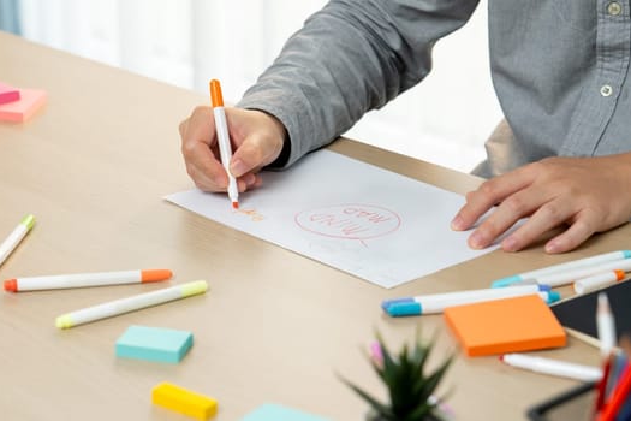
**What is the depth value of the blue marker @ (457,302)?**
Somewhere near 135.9 cm.

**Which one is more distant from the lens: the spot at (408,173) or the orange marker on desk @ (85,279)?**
the spot at (408,173)

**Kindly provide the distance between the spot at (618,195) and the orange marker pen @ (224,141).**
That's roughly 34.5 cm.

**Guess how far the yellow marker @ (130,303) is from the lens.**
136.3 cm or so.

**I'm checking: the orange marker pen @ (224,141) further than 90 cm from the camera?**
yes

